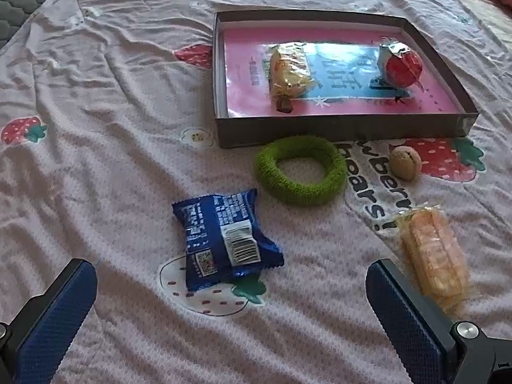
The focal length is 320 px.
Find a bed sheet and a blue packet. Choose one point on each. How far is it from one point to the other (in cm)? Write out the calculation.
Bed sheet: pixel (107, 70), depth ≈ 39.7 cm
Blue packet: pixel (228, 247), depth ≈ 22.1 cm
Offset across the image ≈ 25.1 cm
Depth offset = 39.7 − 22.1 = 17.6 cm
Total distance = √(offset across the image² + depth offset²) = √(25.1² + 17.6²) = 30.7 cm
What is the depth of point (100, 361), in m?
0.180
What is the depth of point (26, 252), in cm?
23.5
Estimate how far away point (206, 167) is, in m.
0.291
